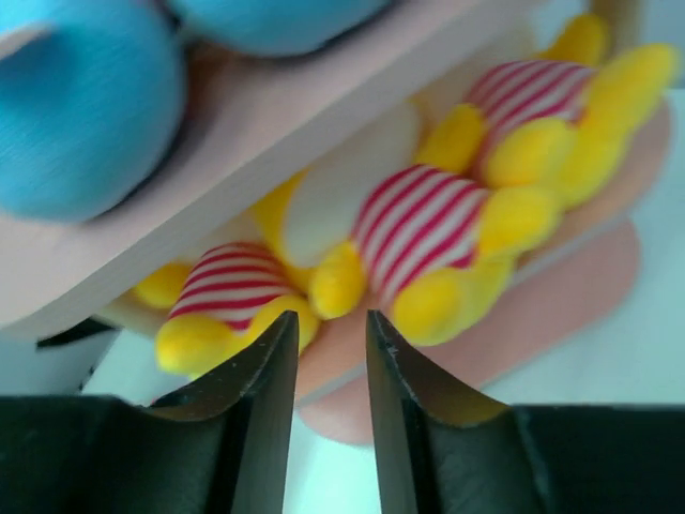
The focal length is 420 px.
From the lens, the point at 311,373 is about 28.1 cm away.
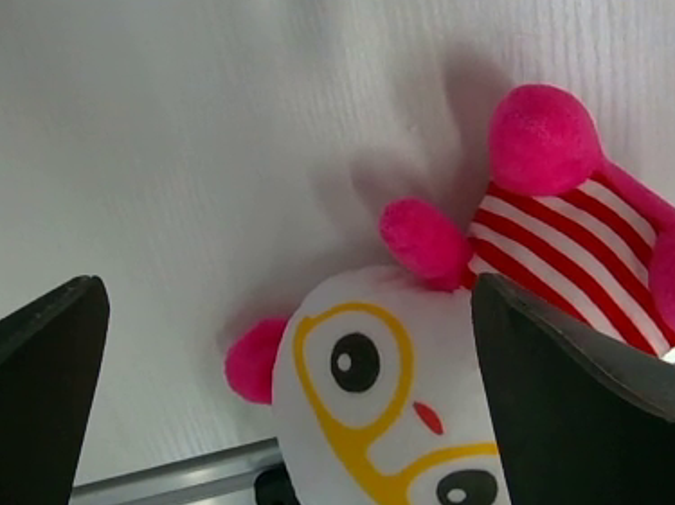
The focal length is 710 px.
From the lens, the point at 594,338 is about 10.7 cm away.
